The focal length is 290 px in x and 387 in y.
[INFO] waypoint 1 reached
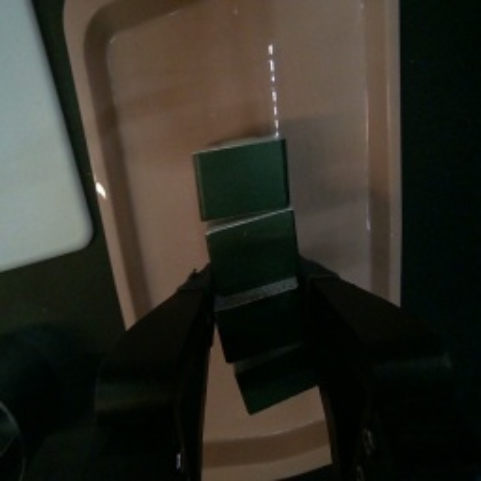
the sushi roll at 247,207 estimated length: 33 millimeters
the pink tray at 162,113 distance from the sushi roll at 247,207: 70 millimeters
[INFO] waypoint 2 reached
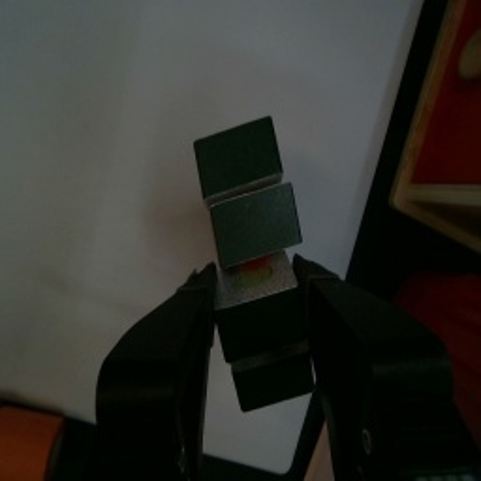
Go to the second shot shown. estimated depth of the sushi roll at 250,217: 113 millimeters
